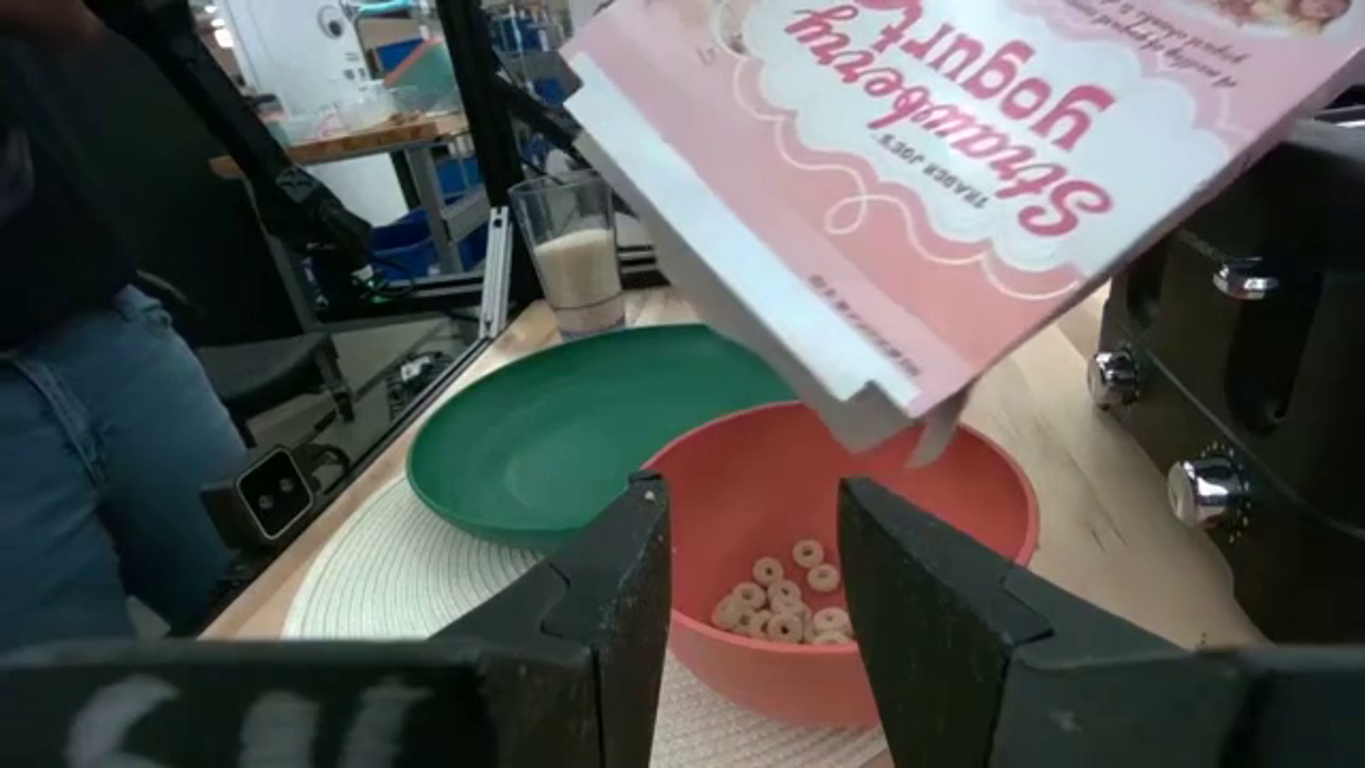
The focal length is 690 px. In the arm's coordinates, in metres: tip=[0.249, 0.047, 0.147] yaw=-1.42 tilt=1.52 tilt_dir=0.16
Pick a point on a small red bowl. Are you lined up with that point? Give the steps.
Small red bowl: pixel (747, 491)
Spot straight below the gripper: below the image
Error right in the image ≈ -0.002 m
Error up in the image ≈ 0.181 m
Image right, in the arm's axes = (cos(yaw), sin(yaw)) = (cos(-1.42), sin(-1.42)) = (0.150, -0.989)
Image up, in the arm's axes = (-sin(yaw), cos(yaw)) = (0.989, 0.150)
Move = error right · image right + error up · image up = -0.002 · (0.150, -0.989) + 0.181 · (0.989, 0.150) = (0.179, 0.029) m
Target = tip + move = (0.249, 0.047) + (0.179, 0.029) = (0.428, 0.076) m
Distance to move = √(0.179² + 0.029²) = 0.181 m
Lined up (within 0.02 m)? 0.181 ≥ 0.02, so no
